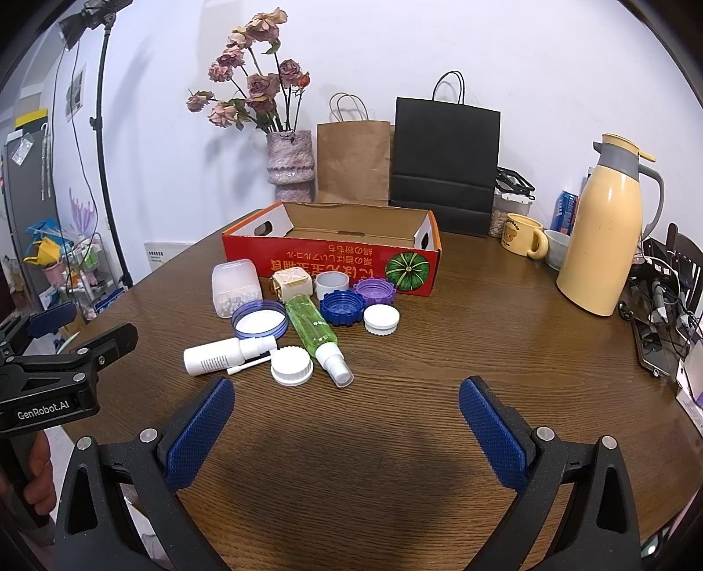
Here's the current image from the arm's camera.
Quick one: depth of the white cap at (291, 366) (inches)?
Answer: Roughly 9.4 in.
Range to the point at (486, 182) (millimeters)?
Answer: Roughly 531 mm.
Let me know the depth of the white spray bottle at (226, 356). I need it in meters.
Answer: Roughly 0.237 m.
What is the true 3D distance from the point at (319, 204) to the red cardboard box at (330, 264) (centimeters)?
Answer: Roughly 24.2 cm.
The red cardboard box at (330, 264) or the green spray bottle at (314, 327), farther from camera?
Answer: The red cardboard box.
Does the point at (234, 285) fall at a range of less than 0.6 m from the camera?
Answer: Yes.
